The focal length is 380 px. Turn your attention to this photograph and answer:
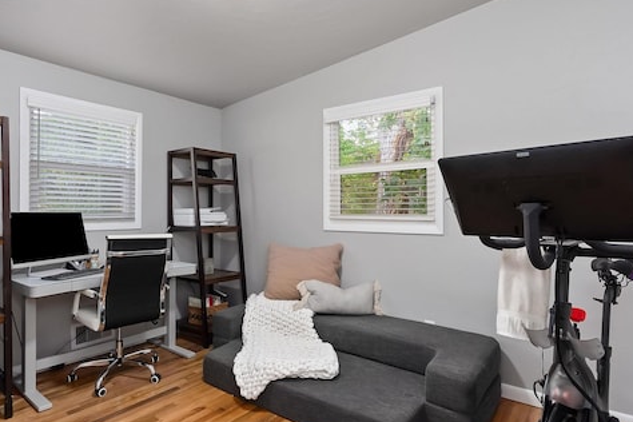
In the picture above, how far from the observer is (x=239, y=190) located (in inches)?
162

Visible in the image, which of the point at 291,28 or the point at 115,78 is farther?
the point at 115,78

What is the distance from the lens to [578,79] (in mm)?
2318

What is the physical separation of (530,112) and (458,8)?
863mm

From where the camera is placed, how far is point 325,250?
3.33 metres

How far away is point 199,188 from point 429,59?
8.49ft

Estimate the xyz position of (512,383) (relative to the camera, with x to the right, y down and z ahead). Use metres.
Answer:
(1.27, 1.13, 2.56)

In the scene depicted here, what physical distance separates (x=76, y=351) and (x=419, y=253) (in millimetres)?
2808

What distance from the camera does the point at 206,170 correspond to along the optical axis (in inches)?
158

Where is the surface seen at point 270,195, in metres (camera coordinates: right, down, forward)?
(-0.48, -0.16, 3.88)

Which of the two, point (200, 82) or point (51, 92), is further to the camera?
point (200, 82)

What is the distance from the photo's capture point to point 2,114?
2.69 m

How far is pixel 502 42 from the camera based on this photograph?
2.57 m

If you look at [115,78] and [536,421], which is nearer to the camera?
[536,421]

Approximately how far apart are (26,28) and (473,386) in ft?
11.3

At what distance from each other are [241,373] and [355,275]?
4.19 ft

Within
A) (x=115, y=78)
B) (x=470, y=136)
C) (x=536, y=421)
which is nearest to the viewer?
(x=536, y=421)

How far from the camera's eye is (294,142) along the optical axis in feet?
12.1

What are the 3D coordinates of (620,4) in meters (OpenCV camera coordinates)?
(1.66, -1.13, 2.19)

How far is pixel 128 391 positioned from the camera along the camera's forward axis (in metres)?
2.58

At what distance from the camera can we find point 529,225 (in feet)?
3.81

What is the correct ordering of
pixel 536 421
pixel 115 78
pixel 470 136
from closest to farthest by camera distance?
pixel 536 421
pixel 470 136
pixel 115 78

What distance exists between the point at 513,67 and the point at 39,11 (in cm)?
298
